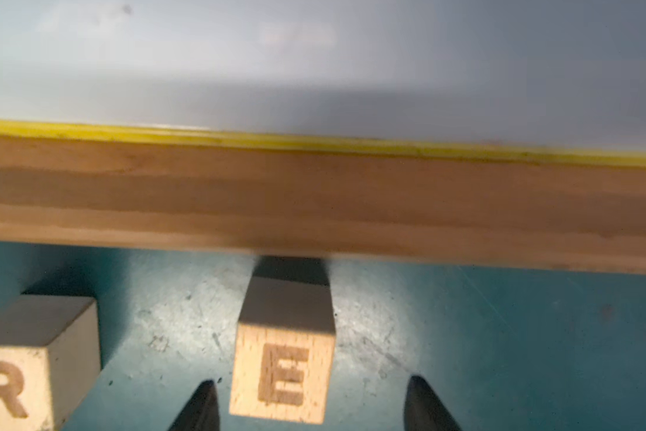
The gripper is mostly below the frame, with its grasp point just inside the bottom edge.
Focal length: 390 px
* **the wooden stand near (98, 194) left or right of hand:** Left.
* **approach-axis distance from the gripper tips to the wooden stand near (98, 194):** 0.011 m.
